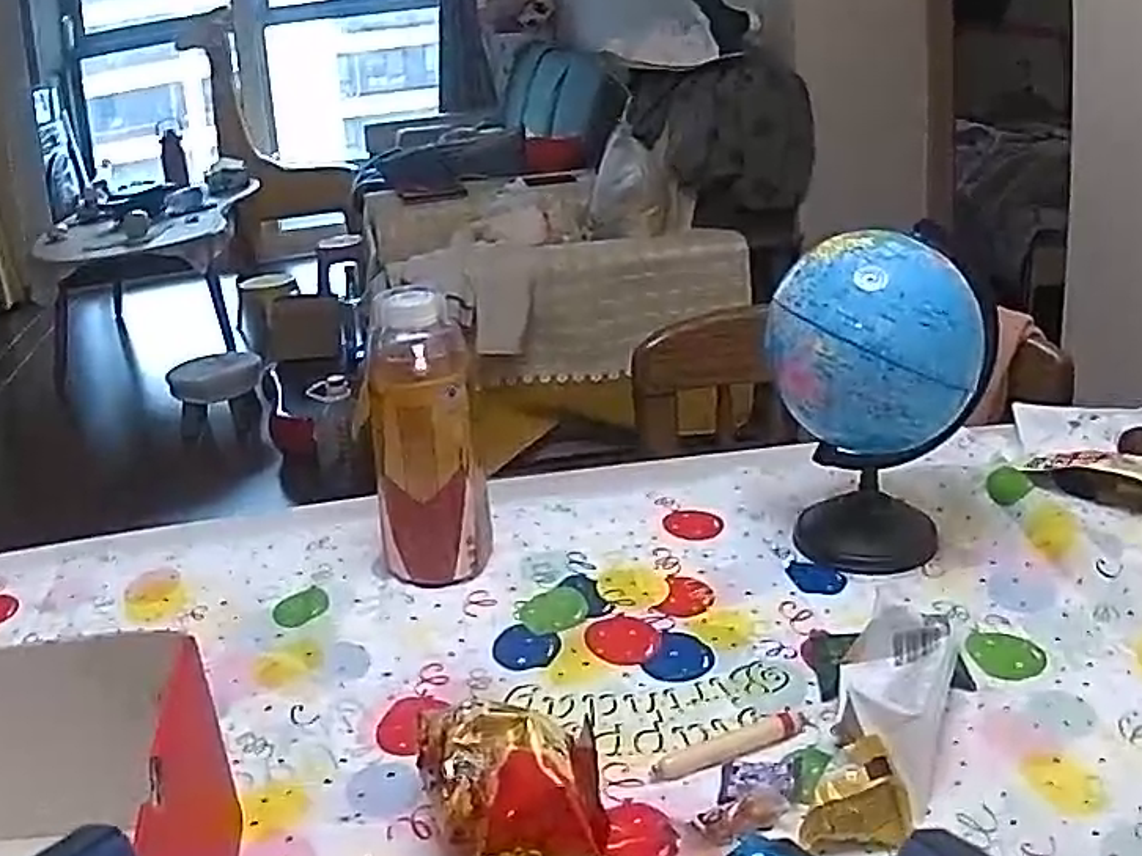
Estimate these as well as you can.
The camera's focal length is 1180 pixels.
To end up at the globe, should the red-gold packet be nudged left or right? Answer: Right.
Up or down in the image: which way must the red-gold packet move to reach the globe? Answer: Up.
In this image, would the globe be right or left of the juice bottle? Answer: Right.
